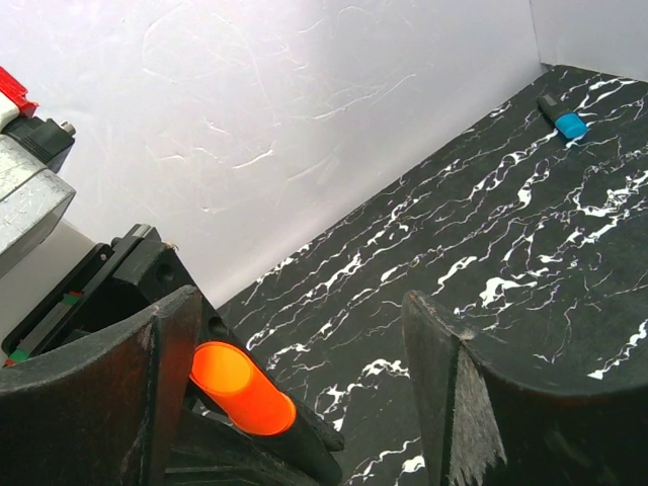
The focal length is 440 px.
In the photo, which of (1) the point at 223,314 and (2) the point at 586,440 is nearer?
(2) the point at 586,440

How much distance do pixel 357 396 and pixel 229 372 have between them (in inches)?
12.86

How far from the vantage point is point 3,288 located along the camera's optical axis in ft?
0.445

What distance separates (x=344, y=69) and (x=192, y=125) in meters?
0.213

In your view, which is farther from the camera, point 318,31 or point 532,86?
point 532,86

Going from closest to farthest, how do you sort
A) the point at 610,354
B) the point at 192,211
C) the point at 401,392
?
1. the point at 610,354
2. the point at 401,392
3. the point at 192,211

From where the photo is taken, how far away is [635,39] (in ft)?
1.816

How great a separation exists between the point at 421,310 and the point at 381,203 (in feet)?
1.732

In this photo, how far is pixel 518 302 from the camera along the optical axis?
0.438m

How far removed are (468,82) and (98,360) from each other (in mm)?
700

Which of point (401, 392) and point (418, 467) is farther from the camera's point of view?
point (401, 392)

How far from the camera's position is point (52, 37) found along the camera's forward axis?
1.487 ft

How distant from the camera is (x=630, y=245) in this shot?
42.4 cm

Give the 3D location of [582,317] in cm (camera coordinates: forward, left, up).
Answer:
(39.8, -23.6, -6.8)

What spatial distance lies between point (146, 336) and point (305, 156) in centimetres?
54.2

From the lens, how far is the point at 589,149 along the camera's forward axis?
20.88 inches

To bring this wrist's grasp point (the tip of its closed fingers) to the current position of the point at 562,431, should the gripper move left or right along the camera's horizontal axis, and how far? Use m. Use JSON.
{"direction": "right", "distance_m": 0.038}

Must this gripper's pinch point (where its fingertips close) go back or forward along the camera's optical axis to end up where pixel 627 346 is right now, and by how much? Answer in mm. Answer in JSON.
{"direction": "forward", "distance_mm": 216}

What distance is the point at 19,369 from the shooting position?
0.080 m

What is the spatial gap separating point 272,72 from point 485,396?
1.783 feet

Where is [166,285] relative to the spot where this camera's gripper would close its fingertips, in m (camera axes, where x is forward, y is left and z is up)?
(0.015, 0.051, 0.003)

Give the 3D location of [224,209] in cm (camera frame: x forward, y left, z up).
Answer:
(61.6, 14.0, 4.7)

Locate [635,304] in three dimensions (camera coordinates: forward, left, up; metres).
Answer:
(0.386, -0.276, -0.054)

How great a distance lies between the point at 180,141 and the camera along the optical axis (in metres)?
0.551

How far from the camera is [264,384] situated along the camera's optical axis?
0.155 metres

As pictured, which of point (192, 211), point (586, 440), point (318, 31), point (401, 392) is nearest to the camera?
point (586, 440)

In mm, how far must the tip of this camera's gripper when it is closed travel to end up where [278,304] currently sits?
454
